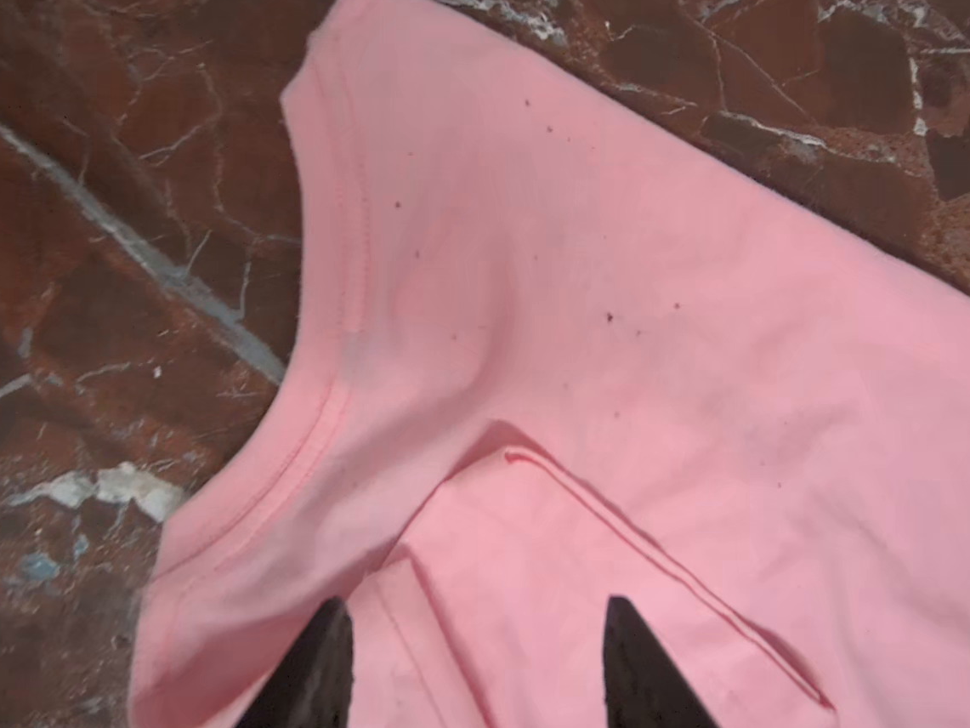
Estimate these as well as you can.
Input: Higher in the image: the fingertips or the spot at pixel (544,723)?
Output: In the image, the fingertips appear higher than the spot at pixel (544,723).
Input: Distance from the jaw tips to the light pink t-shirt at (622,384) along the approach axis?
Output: For the fingertips to be even with the light pink t-shirt at (622,384), the arm must advance 10.6 cm.
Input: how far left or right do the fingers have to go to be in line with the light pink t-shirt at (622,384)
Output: The TCP must translate sideways to align with the light pink t-shirt at (622,384), by 5.4 cm right.
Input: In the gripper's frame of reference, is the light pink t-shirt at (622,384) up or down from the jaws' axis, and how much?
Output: The up/down move of the end effector in its own frame that lines it up with the light pink t-shirt at (622,384) is 2.5 cm down.
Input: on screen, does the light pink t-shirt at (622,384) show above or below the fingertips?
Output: The light pink t-shirt at (622,384) appears above the fingertips in the photo.
